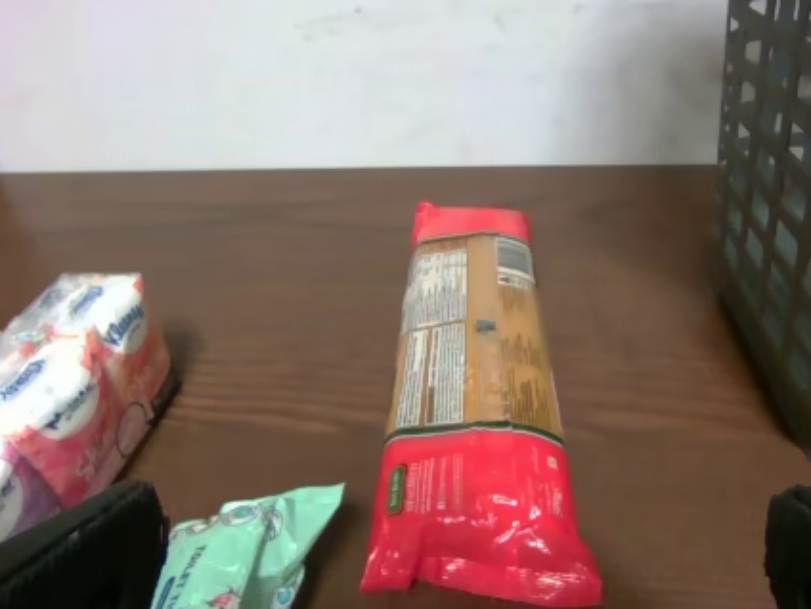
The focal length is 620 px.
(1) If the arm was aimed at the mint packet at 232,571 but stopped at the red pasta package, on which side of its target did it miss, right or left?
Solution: right
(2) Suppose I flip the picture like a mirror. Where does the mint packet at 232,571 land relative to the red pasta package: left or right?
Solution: right
